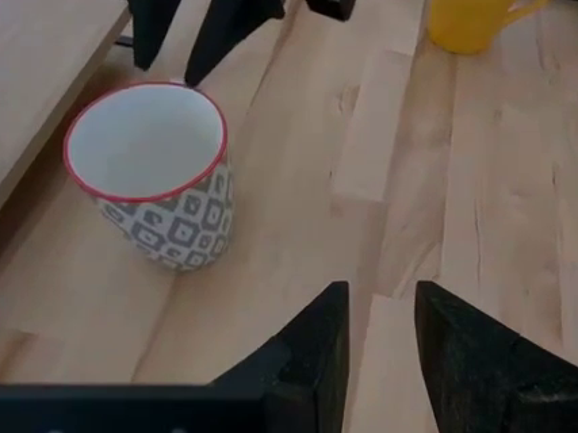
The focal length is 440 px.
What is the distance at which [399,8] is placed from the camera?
1.600 feet

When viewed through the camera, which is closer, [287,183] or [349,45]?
[287,183]

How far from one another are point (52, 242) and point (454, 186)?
309mm

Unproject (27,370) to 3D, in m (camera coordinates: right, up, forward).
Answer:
(-0.159, -0.095, 0.288)

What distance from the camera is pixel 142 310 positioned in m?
0.306

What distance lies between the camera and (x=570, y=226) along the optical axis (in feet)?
1.084

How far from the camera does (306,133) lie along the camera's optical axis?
38.7 cm

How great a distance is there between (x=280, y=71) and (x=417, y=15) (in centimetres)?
18.1

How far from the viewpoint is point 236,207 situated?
1.141 feet

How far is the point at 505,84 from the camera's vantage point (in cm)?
42.0

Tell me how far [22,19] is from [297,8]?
0.830 feet

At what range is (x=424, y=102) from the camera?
1.336ft

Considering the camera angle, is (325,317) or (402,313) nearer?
(325,317)

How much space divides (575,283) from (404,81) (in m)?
0.242

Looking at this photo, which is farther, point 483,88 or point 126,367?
point 483,88

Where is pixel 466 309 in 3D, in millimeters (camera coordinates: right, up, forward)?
(35, -18, 83)

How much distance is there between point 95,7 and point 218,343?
0.312 metres

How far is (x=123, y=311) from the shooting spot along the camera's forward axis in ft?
1.003

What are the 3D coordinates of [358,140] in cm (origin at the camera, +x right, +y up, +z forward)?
(6.2, 6.7, 38.3)

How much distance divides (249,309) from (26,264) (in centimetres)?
15.8

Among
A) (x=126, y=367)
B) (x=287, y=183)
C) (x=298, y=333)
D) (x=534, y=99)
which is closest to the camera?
(x=298, y=333)

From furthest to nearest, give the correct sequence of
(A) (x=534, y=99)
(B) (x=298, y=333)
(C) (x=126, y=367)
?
(A) (x=534, y=99) → (C) (x=126, y=367) → (B) (x=298, y=333)

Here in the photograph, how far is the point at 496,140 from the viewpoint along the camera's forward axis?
0.381m
